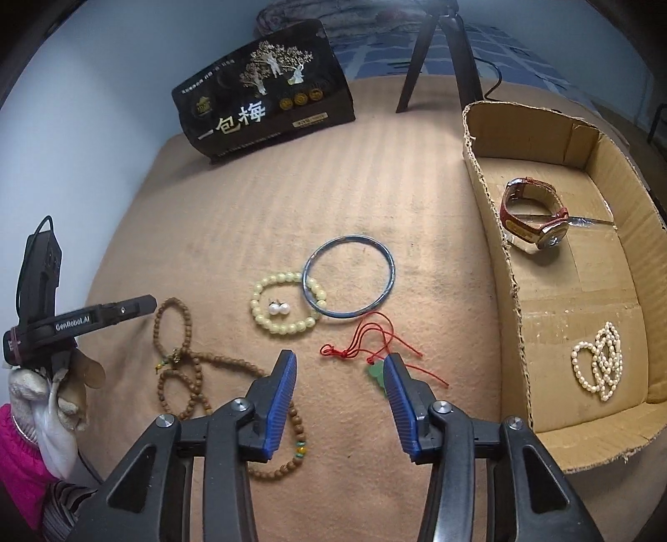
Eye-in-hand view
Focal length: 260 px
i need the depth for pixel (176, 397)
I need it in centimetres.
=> About 19.7 centimetres.
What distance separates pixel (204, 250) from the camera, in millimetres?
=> 260 millimetres or so.
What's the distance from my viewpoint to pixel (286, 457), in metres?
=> Pixel (286, 457) sits about 0.151 metres away.
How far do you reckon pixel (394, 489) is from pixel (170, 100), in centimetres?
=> I get 86.5 centimetres.
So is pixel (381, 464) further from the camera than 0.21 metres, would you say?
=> no
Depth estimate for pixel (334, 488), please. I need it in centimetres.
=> Somewhere near 13.4 centimetres.
